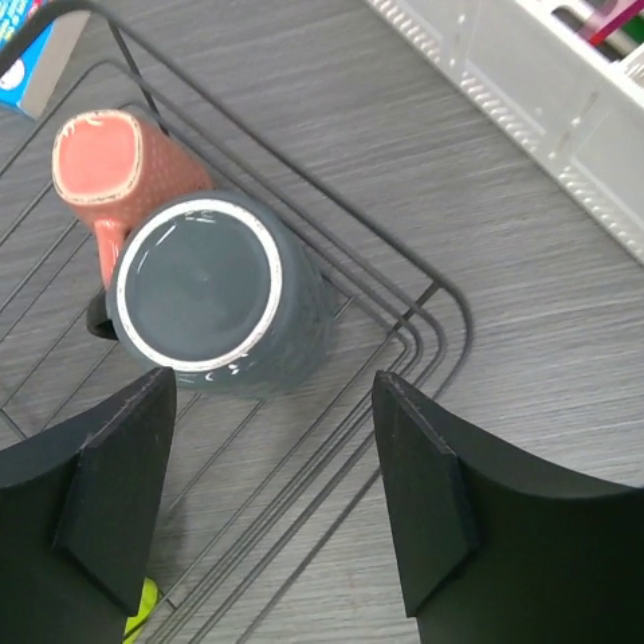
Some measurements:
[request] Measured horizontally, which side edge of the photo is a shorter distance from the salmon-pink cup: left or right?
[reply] Left
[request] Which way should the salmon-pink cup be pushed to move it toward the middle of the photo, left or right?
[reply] Right
